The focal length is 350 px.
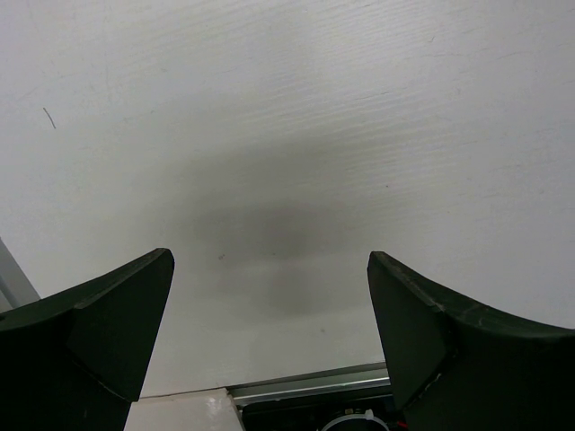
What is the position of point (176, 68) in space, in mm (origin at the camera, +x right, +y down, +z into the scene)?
(-60, -87, 204)

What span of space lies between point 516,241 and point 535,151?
66 millimetres

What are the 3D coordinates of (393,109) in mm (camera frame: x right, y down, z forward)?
(68, -66, 212)

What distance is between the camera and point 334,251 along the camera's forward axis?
0.840 ft

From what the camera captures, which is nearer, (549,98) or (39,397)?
(39,397)

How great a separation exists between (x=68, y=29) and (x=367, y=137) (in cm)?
18.4

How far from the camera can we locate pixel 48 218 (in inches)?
9.75

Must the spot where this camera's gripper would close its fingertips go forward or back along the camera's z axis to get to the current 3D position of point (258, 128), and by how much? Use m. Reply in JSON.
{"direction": "forward", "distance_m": 0.069}

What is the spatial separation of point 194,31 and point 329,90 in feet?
0.271

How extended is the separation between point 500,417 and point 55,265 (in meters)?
0.292

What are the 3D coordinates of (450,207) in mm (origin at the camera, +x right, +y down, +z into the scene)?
(116, -8, 240)

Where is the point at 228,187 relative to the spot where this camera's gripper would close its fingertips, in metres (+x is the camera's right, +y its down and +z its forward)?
(-0.029, -0.038, 0.086)

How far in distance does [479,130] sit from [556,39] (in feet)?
0.193

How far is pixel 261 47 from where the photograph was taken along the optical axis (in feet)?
0.650

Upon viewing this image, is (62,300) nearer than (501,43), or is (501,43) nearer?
(62,300)

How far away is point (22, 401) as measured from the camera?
0.068 metres

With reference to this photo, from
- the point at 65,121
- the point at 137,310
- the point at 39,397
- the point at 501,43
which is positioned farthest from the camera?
the point at 65,121

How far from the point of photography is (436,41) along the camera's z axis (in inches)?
7.70

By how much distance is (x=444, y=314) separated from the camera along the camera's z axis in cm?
8.0

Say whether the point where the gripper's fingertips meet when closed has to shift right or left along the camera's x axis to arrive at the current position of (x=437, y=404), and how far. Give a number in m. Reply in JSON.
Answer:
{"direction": "right", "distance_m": 0.042}

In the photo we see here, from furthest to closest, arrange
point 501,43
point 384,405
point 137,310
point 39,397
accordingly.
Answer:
point 384,405 > point 501,43 > point 137,310 > point 39,397

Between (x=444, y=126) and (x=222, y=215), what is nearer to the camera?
(x=444, y=126)

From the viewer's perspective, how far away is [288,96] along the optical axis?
210 mm

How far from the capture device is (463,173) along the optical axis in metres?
0.229

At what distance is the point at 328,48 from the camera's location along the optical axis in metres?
0.198

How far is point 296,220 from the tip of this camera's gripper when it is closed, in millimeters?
99

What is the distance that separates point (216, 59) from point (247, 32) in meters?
0.023
